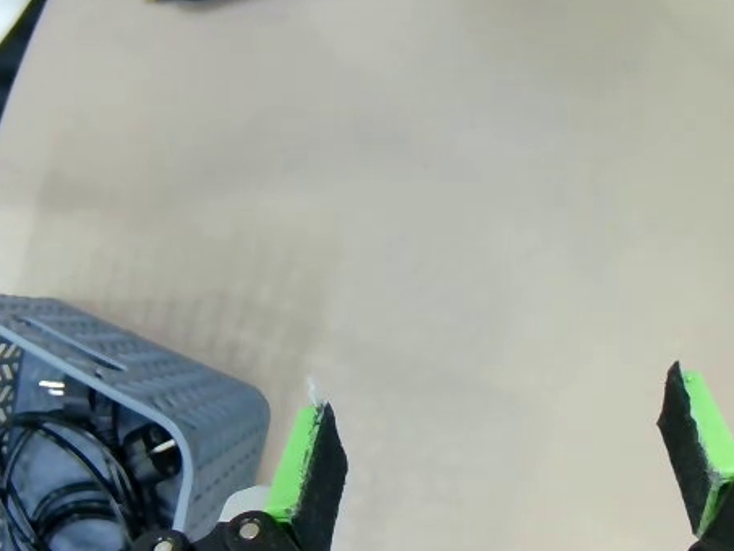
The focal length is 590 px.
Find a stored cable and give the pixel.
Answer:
(54, 482)

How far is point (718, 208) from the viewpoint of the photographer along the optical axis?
1.014 feet

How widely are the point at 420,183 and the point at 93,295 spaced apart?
0.238m

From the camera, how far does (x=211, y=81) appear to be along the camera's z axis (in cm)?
37.0

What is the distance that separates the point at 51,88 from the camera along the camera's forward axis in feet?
1.304

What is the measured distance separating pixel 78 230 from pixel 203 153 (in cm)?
11.2

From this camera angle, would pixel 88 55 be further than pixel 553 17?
Yes

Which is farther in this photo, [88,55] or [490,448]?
[88,55]

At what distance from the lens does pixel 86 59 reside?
391 millimetres

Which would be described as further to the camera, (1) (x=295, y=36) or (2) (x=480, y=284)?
(1) (x=295, y=36)

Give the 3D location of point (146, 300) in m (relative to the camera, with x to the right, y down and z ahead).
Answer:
(-0.148, 0.017, 0.376)

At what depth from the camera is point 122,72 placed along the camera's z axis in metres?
0.384

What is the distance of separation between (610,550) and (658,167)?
238mm

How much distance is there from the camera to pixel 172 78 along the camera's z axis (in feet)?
1.233

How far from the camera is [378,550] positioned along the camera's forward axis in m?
0.344

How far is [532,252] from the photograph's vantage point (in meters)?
0.330

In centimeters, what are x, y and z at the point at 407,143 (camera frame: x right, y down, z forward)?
(2.4, -7.9, 34.5)

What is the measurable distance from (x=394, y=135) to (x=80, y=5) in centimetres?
28.2
